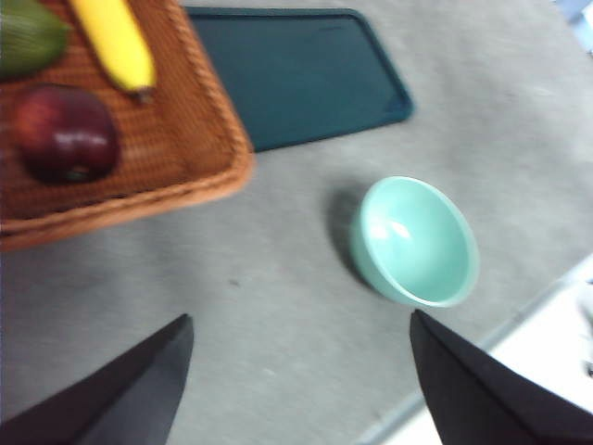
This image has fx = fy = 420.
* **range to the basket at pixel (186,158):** 0.35 metres
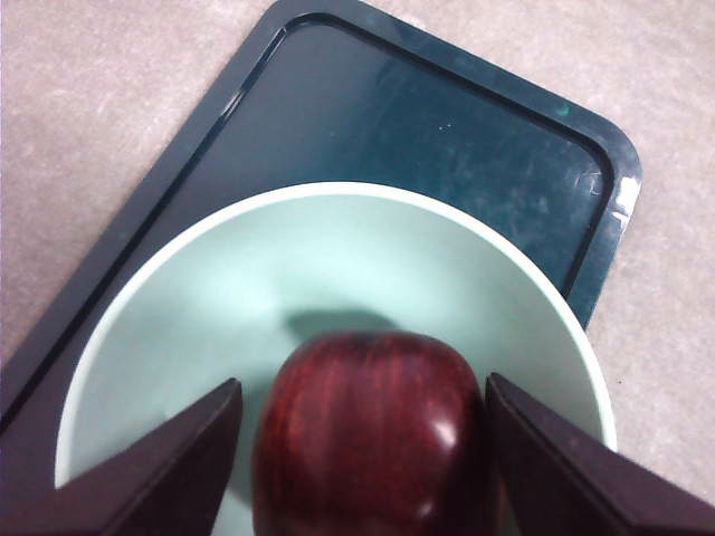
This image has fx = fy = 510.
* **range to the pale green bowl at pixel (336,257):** 0.16 metres
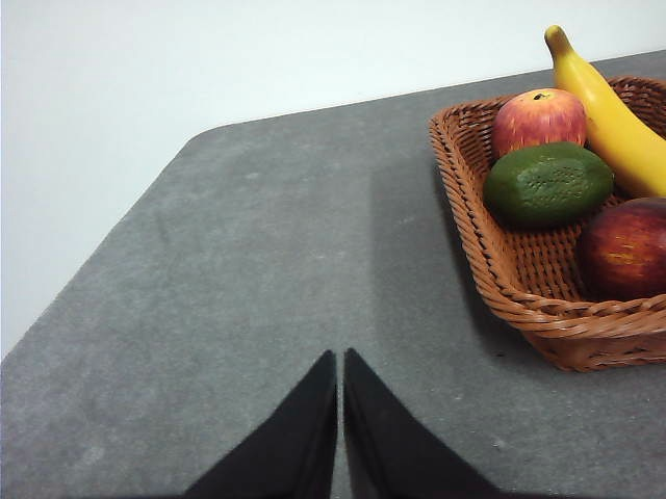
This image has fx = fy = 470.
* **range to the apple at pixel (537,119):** 0.35 metres
